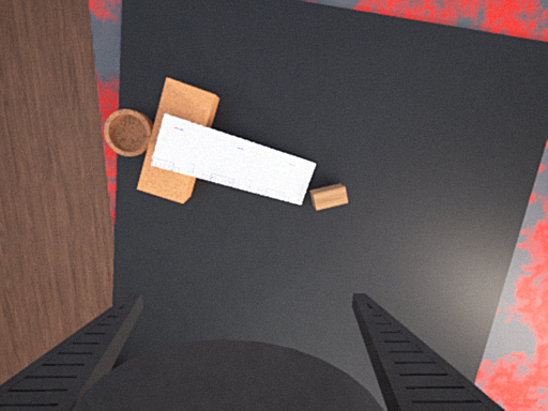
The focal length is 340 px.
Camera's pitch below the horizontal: 77 deg
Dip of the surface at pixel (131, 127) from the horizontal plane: 0 deg
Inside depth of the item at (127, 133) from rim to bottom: 1.3 cm
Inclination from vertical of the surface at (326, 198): 90 deg
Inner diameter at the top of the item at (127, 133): 3.5 cm
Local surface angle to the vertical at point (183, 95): 90 deg
